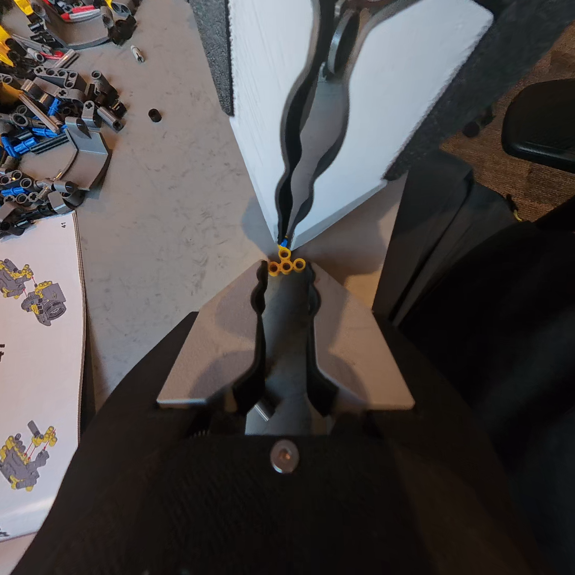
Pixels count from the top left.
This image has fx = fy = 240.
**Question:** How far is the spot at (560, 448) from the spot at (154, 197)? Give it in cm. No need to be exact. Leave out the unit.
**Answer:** 26

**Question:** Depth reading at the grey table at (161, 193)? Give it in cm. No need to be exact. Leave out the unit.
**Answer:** 16

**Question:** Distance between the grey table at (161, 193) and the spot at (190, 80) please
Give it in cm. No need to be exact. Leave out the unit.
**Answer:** 9

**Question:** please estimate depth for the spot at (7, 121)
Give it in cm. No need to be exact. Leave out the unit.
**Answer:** 16

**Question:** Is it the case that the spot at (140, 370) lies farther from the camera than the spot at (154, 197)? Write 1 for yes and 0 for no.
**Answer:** 0

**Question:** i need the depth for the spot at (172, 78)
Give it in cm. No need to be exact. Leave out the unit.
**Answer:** 18

